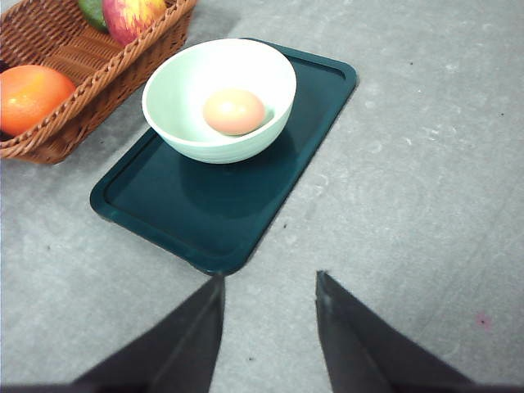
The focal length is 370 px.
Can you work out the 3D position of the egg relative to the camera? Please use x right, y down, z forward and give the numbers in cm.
[-3.1, -7.5, 33.2]
